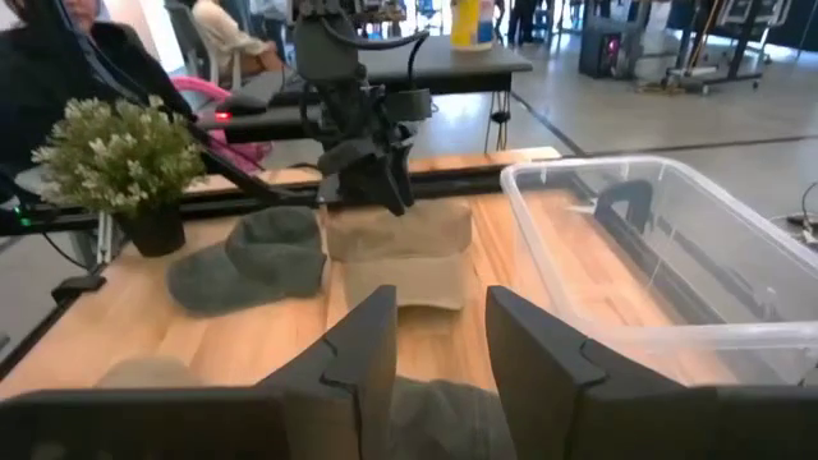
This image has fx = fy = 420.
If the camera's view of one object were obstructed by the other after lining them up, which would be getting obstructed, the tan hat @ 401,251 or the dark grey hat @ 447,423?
the tan hat

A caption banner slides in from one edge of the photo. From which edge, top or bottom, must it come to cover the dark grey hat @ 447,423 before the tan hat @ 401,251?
bottom

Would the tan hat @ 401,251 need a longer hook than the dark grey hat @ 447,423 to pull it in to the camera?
yes

